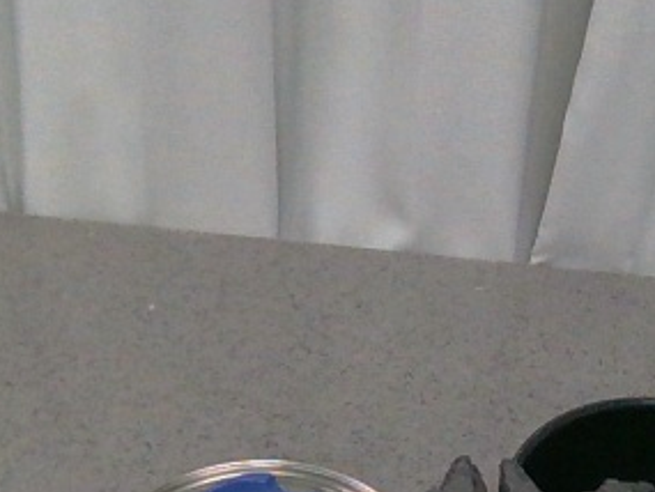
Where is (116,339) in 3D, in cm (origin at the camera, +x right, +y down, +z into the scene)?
(-13.7, 6.1, 60.3)

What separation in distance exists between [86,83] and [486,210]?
0.305 m

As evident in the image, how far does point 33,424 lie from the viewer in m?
0.528

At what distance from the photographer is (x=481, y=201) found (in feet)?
2.232

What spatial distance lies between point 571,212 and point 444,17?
171 mm

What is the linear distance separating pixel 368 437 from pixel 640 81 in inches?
12.03

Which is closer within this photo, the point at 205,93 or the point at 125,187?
the point at 205,93

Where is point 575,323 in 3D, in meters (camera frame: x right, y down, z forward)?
(0.175, 0.054, 0.636)

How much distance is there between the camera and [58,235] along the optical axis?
71.9cm

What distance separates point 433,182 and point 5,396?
32.8cm

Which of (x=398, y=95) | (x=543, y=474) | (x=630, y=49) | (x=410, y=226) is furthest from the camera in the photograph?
(x=410, y=226)

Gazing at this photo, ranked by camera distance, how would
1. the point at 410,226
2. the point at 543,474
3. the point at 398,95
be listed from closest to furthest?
the point at 543,474, the point at 398,95, the point at 410,226

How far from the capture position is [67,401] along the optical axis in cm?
54.6

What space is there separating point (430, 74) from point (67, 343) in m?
0.302

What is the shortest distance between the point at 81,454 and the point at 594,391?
0.311 metres

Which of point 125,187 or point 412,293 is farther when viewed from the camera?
point 125,187

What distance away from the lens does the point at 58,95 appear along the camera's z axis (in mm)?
694

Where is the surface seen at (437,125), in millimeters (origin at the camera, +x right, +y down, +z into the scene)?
(79, -85, 659)

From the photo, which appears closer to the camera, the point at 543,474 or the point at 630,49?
the point at 543,474

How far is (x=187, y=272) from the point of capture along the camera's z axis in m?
0.678

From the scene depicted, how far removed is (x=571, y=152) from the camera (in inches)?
25.42

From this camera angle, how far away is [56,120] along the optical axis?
27.76 inches

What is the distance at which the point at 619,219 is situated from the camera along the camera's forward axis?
676mm
